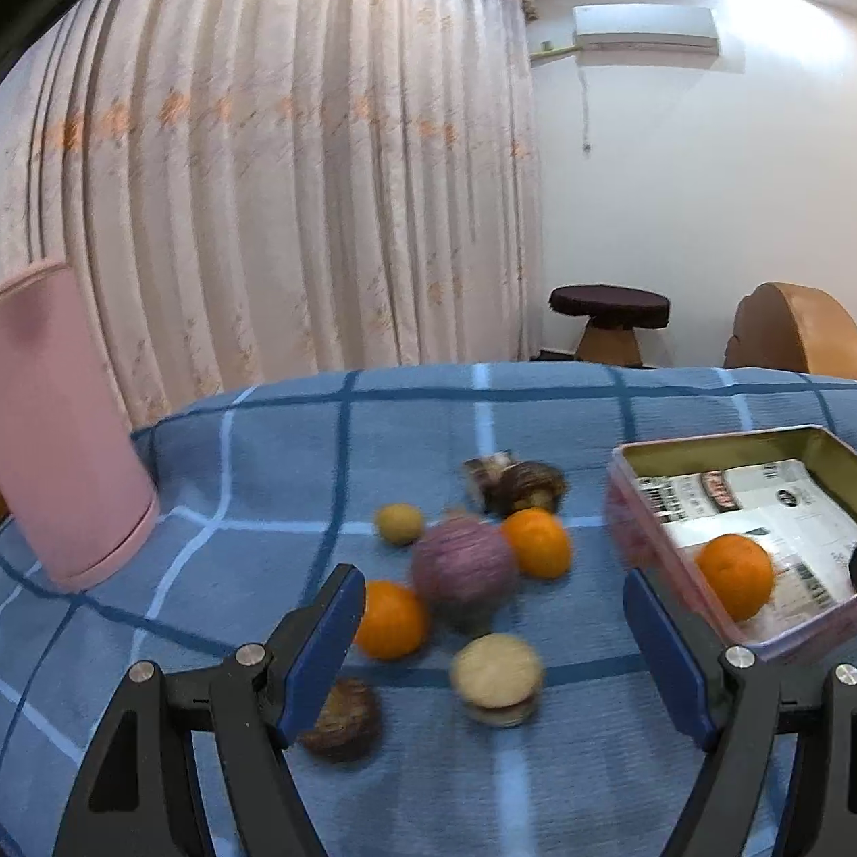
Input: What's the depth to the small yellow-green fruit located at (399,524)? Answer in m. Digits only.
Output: 0.233
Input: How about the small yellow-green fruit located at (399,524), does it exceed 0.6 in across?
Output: yes
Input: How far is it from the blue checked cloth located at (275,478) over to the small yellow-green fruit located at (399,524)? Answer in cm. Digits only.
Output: 11.7
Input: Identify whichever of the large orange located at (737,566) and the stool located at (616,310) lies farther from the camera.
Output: stool
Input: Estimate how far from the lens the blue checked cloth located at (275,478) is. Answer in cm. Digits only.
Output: 27.7
